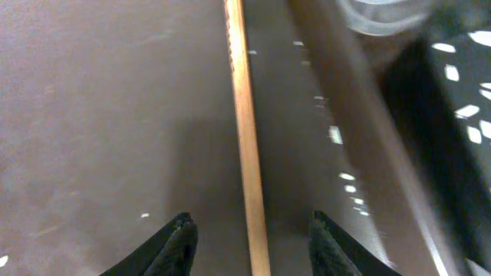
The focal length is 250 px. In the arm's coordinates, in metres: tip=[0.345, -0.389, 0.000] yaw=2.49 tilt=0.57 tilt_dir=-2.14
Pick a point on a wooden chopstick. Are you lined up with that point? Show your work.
Wooden chopstick: pixel (244, 115)
Spot straight below the gripper: (244, 224)
Offset right in the picture ≈ -0.001 m
Offset up in the picture ≈ 0.044 m
Picture right, in the arm's axes = (cos(yaw), sin(yaw)) = (cos(2.49), sin(2.49)) = (-0.795, 0.606)
Picture up, in the arm's axes = (-sin(yaw), cos(yaw)) = (-0.606, -0.795)
Move = offset right × picture right + offset up × picture up = -0.001 × (-0.795, 0.606) + 0.044 × (-0.606, -0.795) = (-0.026, -0.036) m
Target = tip + move = (0.345, -0.389) + (-0.026, -0.036) = (0.319, -0.425) m
Length of the move = √((-0.026)² + (-0.036)²) = 0.044 m
Lined up (within 0.02 m)? 0.044 ≥ 0.02, so no
